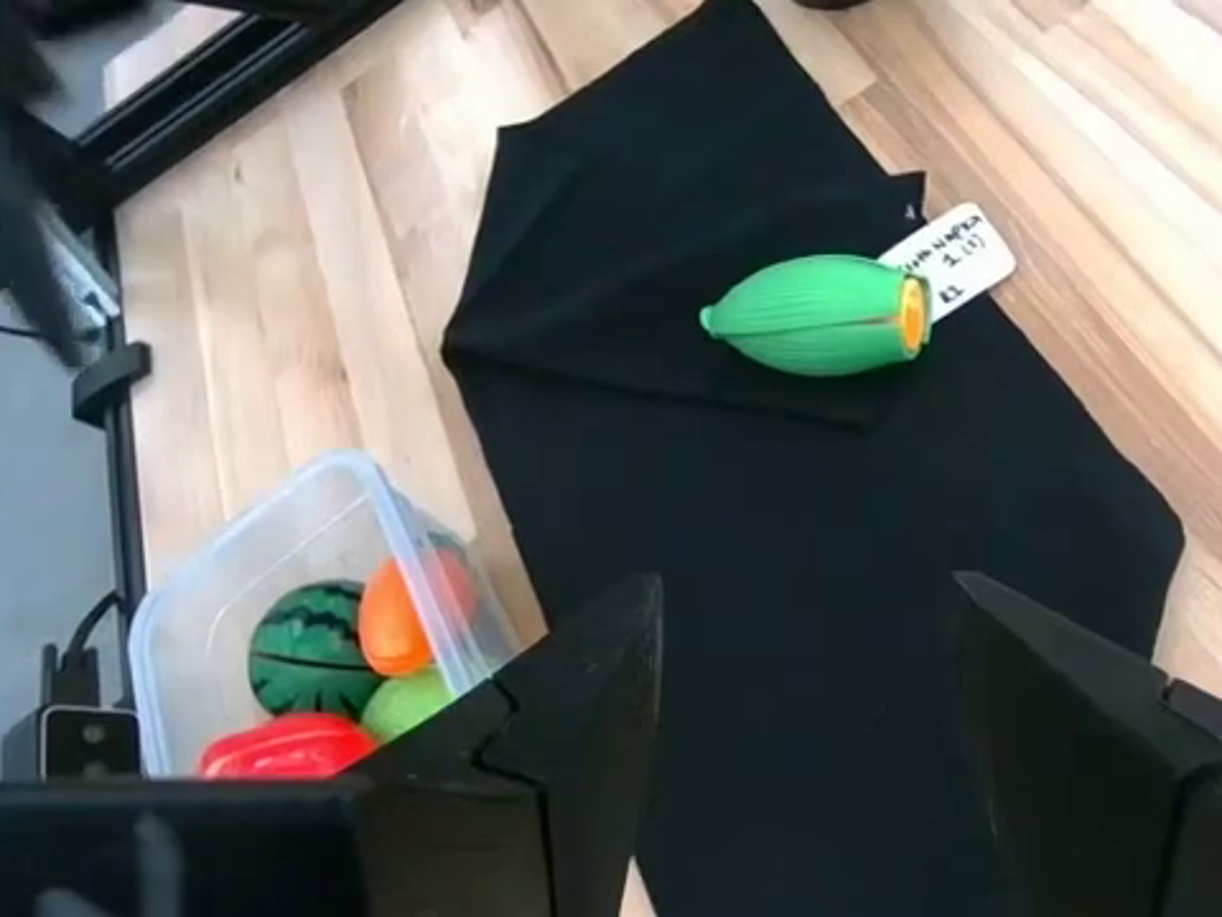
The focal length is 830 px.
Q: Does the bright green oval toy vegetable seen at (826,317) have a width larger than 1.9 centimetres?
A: yes
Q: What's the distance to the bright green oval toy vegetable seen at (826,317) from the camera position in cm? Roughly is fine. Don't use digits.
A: thirty-two centimetres
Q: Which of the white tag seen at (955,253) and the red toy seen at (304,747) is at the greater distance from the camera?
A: the white tag
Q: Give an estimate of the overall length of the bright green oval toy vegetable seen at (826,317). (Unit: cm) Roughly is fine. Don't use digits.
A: nine centimetres
